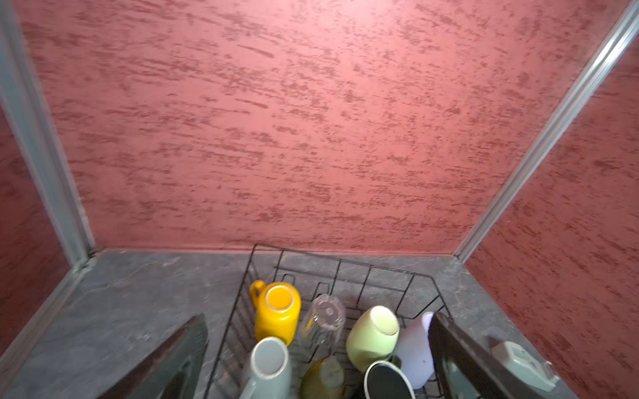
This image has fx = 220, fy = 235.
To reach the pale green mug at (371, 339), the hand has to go right.
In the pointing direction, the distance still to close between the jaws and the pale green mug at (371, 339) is 7.6 in.
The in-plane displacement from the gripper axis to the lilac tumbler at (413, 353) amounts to 7.1 in right and 13.5 in down.
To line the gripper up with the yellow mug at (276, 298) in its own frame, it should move 2.9 in left and 9.9 in down.
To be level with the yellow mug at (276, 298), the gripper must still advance 8.9 in.
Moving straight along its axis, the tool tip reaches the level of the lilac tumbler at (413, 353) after 7.3 in.
